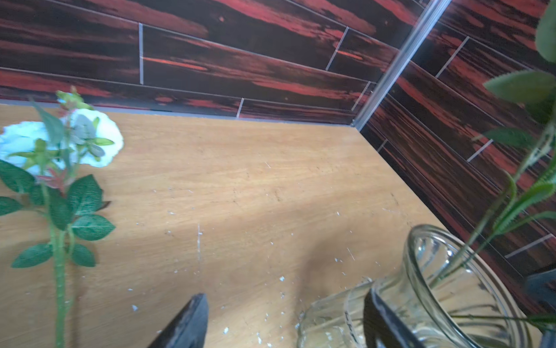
Depth check: is point 117,112 in front of point 66,139 from the camera's point of view? Answer yes or no.
Answer:
no
What's the front-to-back distance from point 37,314 to point 44,160, relative to the camera?
Answer:
approximately 5.4 cm
Give me the range from the camera to point 260,240.
Answer:
approximately 37.2 cm
which one closer to camera, point 181,213 or point 33,297?
Answer:
point 33,297
